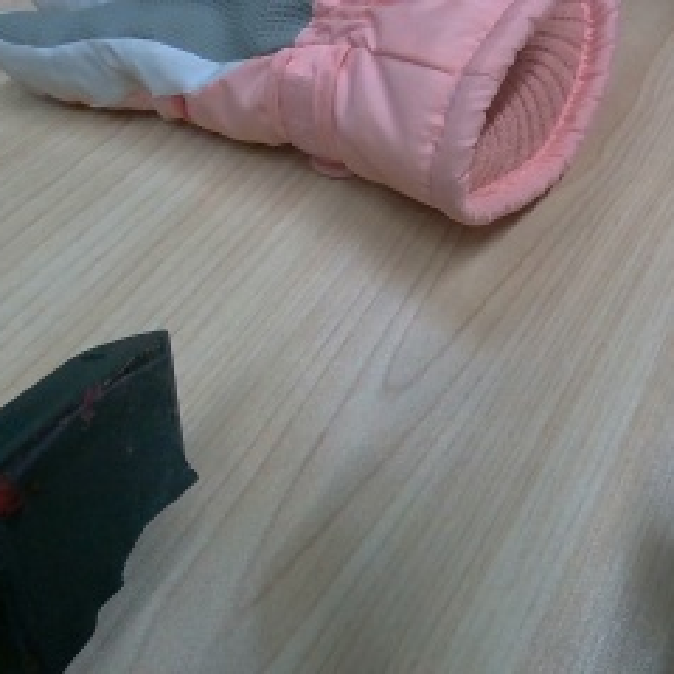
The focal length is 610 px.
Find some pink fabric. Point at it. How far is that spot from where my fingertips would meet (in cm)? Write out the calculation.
Where the fingertips would meet: at (470, 378), depth ~ 11.4 cm
Pink fabric: at (433, 94), depth ~ 12.8 cm
Ahead = object depth - fingertip depth = 12.8 - 11.4 = 1.4 cm
Right of the fingertips ~ -0.6 cm
Down from the fingertips ~ -5.9 cm
Total distance = sqrt(ahead**2 + right**2 + down**2) = sqrt(1.4**2 + (-0.6)**2 + (-5.9)**2) = 6.1 cm
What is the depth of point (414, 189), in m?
0.142
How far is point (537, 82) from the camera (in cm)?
15.5
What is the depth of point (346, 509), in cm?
11.6
